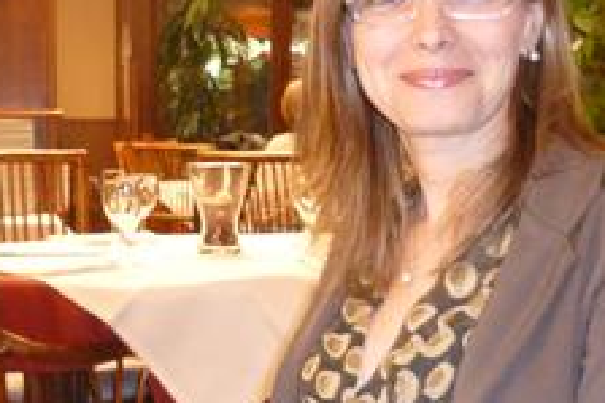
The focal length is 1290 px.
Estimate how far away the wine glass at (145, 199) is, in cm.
310.7
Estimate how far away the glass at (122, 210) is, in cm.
300.7
